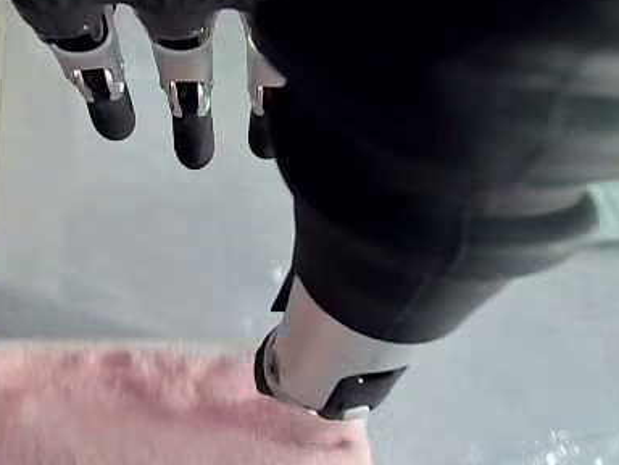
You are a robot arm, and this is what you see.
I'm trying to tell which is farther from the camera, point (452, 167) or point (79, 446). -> point (79, 446)
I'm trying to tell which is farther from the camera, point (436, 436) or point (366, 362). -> point (436, 436)
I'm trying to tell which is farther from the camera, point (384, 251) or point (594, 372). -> point (594, 372)
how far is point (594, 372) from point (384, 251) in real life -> approximately 462 mm
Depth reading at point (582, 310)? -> approximately 484 mm
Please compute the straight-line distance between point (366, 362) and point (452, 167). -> approximately 67 mm
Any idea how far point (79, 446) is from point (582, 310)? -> approximately 441 mm
